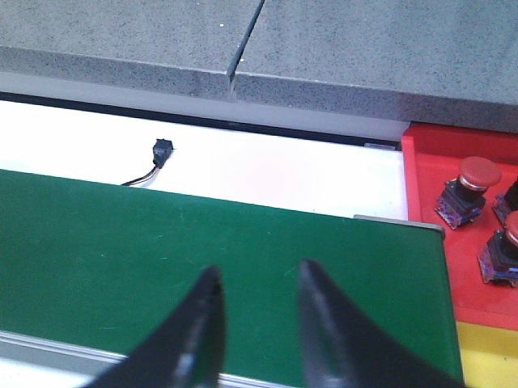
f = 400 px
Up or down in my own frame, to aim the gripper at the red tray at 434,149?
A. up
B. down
B
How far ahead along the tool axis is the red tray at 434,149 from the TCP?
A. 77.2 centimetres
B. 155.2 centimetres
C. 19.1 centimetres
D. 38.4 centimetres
D
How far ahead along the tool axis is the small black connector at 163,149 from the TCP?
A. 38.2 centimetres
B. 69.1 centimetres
A
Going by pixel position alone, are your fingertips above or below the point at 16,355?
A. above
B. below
A
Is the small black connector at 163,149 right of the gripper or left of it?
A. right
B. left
B
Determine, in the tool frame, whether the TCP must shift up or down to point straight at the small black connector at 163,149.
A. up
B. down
B
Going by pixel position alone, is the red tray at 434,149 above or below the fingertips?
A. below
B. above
B
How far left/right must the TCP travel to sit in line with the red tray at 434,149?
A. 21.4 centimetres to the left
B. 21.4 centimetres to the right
B
